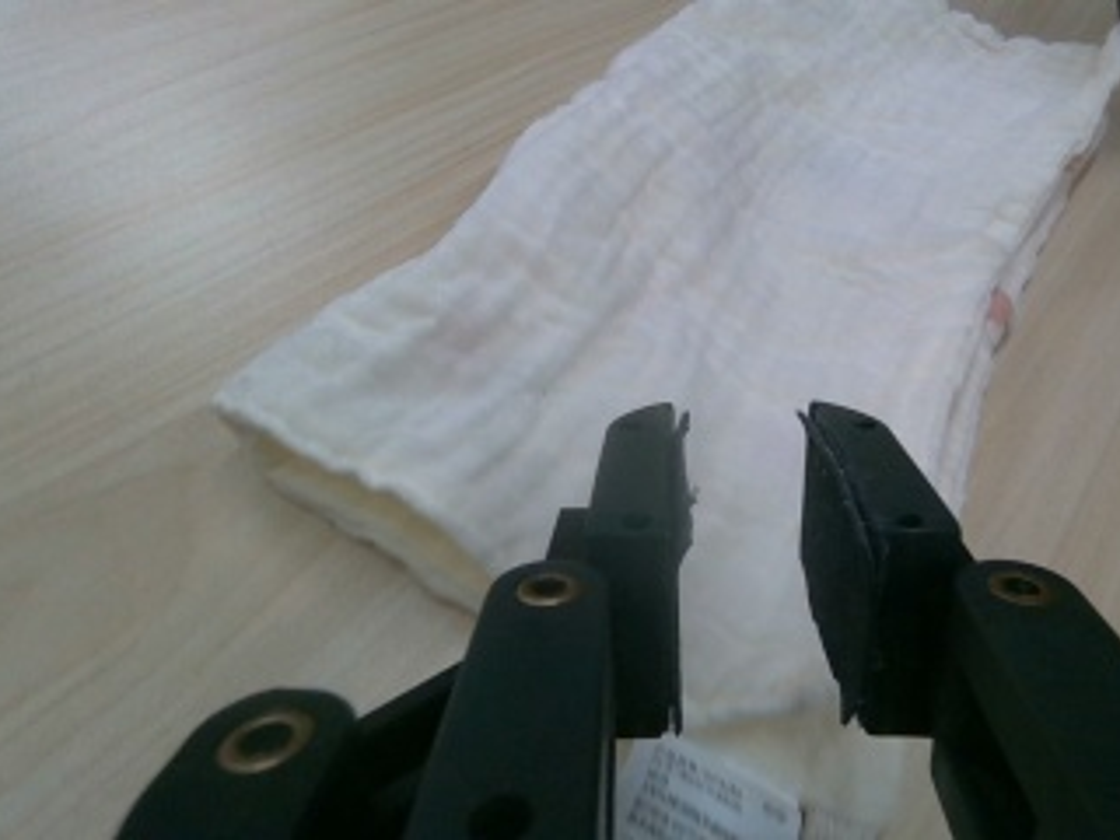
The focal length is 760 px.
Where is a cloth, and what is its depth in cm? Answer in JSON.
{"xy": [768, 264], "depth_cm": 20.0}
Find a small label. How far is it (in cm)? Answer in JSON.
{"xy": [708, 803], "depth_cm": 11.6}
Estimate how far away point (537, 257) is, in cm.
17.7
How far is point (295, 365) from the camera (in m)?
0.140
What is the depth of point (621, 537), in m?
0.074
